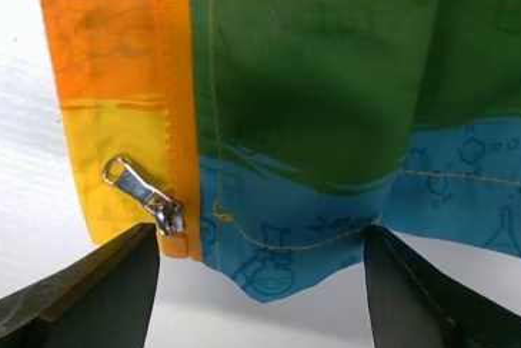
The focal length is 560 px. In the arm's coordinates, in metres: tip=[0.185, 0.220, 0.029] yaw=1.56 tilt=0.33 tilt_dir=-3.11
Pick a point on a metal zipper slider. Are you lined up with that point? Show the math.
Metal zipper slider: pixel (143, 194)
Spot straight below the gripper: (258, 235)
Offset right in the picture ≈ -0.033 m
Offset up in the picture ≈ 0.006 m
Picture right, in the arm's axes = (cos(yaw), sin(yaw)) = (cos(1.56), sin(1.56)) = (0.011, 1.000)
Picture up, in the arm's axes = (-sin(yaw), cos(yaw)) = (-1.000, 0.011)
Move = offset right · picture right + offset up · picture up = -0.033 · (0.011, 1.000) + 0.006 · (-1.000, 0.011) = (-0.006, -0.033) m
Target = tip + move = (0.185, 0.220) + (-0.006, -0.033) = (0.179, 0.187) m
Length of the move = √((-0.006)² + (-0.033)²) = 0.034 m
Lined up (within 0.02 m)? 0.034 ≥ 0.02, so no
